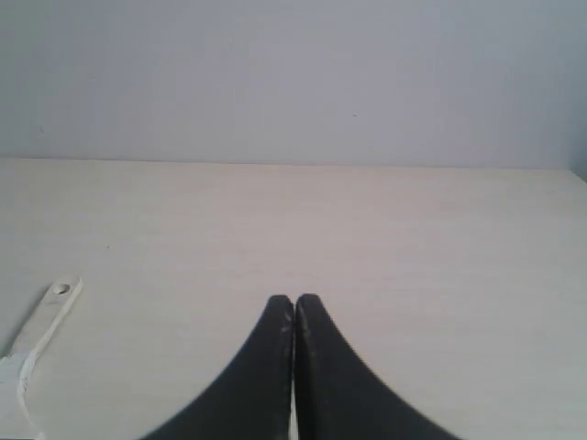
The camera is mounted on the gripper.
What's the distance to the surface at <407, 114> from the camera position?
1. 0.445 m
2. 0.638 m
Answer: 2
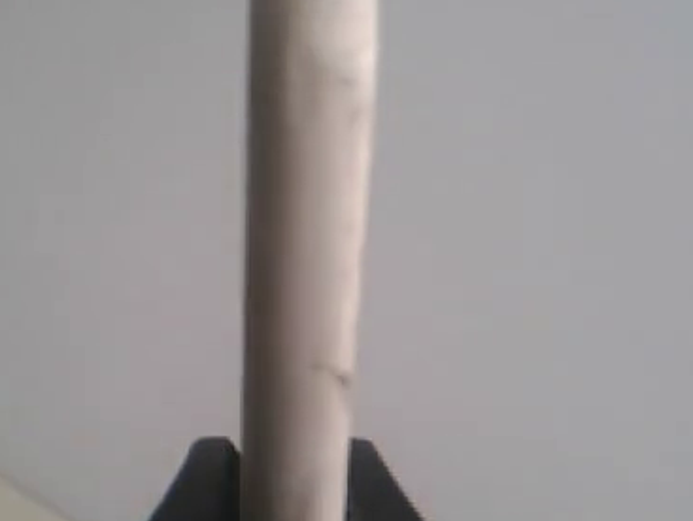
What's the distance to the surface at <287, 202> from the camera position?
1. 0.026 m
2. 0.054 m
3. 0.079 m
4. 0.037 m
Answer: 3
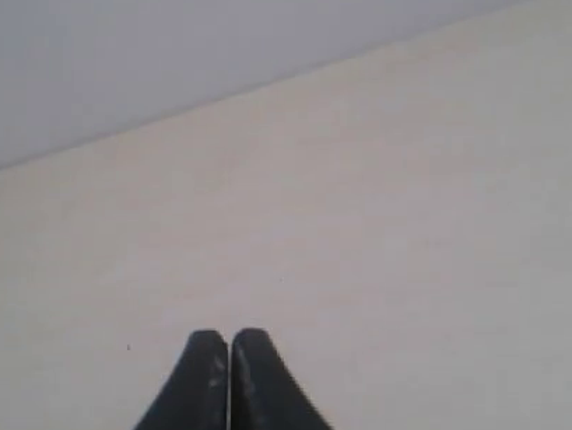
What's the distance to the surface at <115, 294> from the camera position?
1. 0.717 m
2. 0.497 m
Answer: 2
